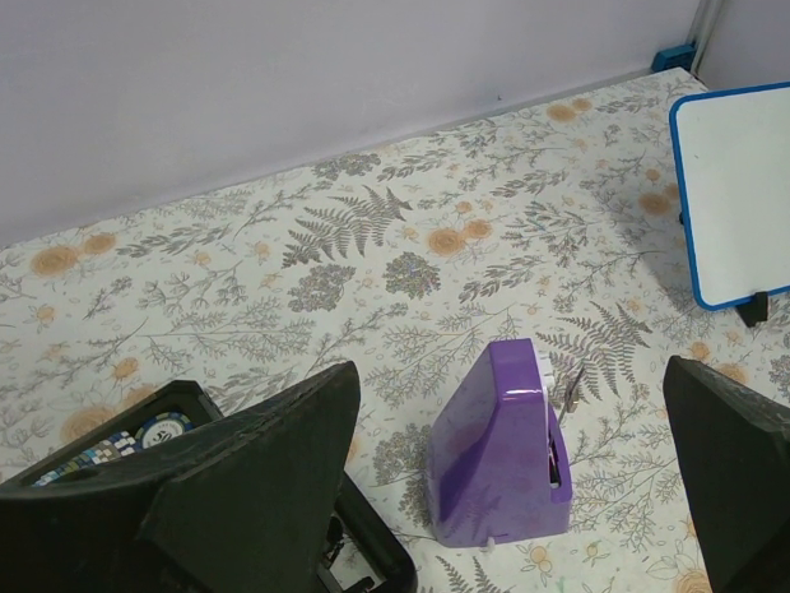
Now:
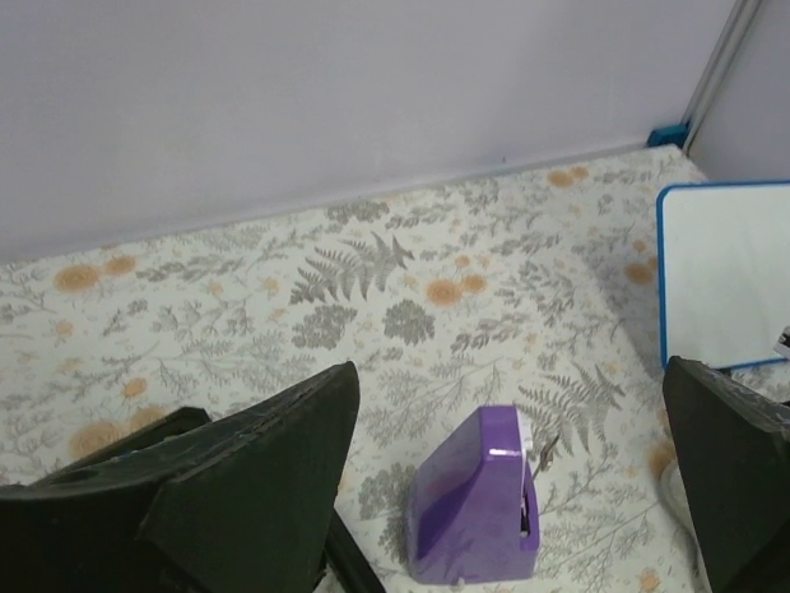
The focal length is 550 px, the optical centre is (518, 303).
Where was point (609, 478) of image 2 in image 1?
[642, 421]
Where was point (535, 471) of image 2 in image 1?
[560, 417]
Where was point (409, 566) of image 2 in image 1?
[434, 530]
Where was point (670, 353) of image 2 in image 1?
[698, 282]
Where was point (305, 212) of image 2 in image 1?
[291, 171]
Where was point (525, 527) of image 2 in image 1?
[555, 478]
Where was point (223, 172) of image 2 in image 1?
[197, 134]
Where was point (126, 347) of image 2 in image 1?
[113, 327]
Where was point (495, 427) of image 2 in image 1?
[509, 366]
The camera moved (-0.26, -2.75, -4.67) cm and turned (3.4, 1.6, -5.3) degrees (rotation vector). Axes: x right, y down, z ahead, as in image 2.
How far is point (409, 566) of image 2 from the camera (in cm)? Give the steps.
In image 1: (434, 530)
Lens distortion: small
Corrected for the turn = (434, 530) rotated by (-3.4, -1.6, 5.3) degrees = (393, 561)
Shift in x = 393 - 409 = -16 px
Pixels from centre = 393 - 518 = -125 px
Depth = (focal length * move right - pixels from centre * move ahead) / shift = (550 * (-0.26) - (-125) * (-4.67)) / (-16) = (-143 - 583.75) / (-16) = -726.75 / (-16) = 45.4 cm
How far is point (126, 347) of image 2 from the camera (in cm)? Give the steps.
In image 1: (113, 327)
Lens distortion: small
Corrected for the turn = (113, 327) rotated by (-3.4, -1.6, 5.3) degrees = (86, 321)
Shift in x = 86 - 126 = -40 px
Pixels from centre = 86 - 518 = -432 px
Depth = (focal length * move right - pixels from centre * move ahead) / shift = (550 * (-0.26) - (-432) * (-4.67)) / (-40) = (-143 - 2017.44) / (-40) = -2160.44 / (-40) = 54.0 cm
